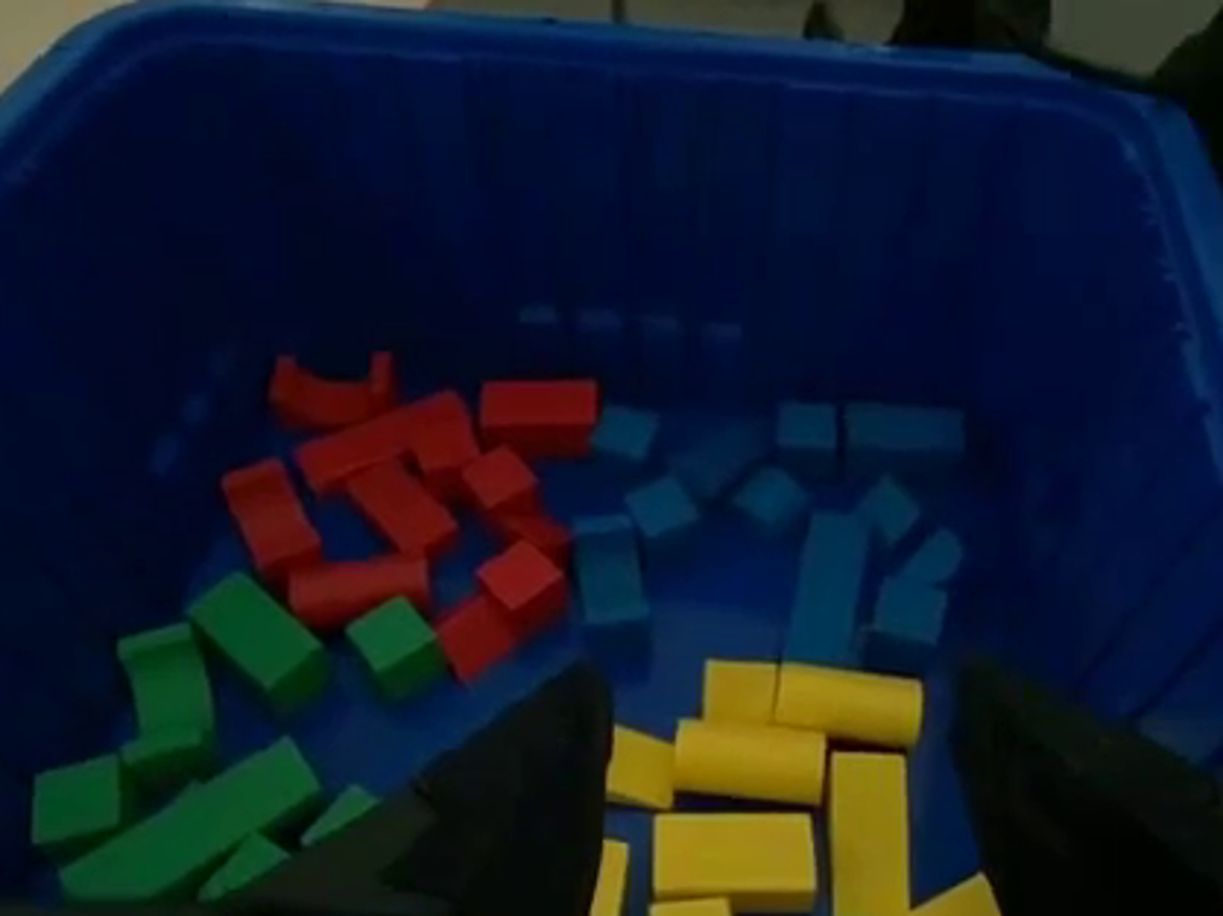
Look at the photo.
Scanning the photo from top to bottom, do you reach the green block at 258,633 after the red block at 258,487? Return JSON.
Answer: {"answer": "yes"}
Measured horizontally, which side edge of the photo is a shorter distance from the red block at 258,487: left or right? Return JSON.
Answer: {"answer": "left"}
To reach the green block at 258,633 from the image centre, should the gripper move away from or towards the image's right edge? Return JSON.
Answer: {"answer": "away from"}
